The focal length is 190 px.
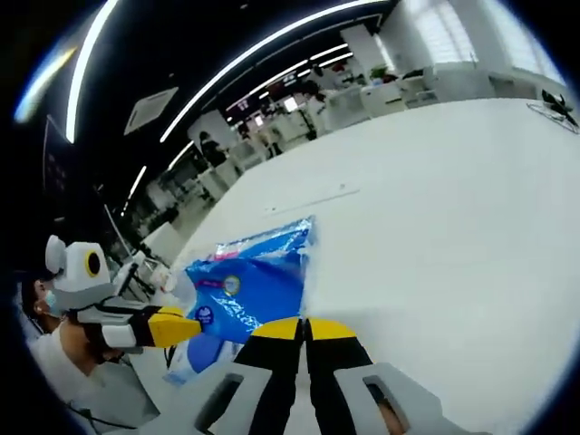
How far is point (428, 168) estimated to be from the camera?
32.9cm

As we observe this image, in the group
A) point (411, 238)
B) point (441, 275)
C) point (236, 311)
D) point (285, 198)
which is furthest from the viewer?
point (285, 198)

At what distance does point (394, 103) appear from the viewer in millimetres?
2365

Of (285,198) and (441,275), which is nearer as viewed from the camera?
(441,275)

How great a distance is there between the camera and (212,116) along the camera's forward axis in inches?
157.37

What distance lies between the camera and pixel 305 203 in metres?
0.470

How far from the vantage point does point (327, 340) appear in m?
0.076

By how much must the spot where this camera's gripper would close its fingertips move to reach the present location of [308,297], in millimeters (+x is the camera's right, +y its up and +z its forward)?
(3, -48, 137)

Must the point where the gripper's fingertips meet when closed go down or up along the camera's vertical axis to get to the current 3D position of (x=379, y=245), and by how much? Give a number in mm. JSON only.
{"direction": "up", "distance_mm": 27}

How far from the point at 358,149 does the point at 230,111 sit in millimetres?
3669

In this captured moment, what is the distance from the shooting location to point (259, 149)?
288.4 cm

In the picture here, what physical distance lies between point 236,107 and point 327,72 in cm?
196.1

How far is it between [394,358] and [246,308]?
6.20 inches

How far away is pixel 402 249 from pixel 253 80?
18.135 ft

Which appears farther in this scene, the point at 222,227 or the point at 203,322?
the point at 222,227

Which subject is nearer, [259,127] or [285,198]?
[285,198]

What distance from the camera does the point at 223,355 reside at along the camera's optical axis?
0.235 meters

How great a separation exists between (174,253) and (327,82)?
2986 mm

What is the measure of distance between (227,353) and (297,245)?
235 millimetres

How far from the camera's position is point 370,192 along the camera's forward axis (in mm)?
373

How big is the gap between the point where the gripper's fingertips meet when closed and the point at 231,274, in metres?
0.077

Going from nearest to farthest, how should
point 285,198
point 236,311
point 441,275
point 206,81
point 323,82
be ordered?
point 236,311
point 441,275
point 285,198
point 323,82
point 206,81

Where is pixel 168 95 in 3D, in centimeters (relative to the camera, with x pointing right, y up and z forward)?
(-229.9, 230.5, 218.7)

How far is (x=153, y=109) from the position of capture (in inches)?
85.49

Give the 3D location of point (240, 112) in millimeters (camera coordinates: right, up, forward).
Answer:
(-1139, 2231, 3173)

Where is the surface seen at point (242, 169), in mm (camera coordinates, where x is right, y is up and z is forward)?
(-1043, 1047, 3355)

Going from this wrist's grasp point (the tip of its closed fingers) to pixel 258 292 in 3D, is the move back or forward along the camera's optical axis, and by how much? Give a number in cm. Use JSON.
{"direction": "forward", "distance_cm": 1.9}
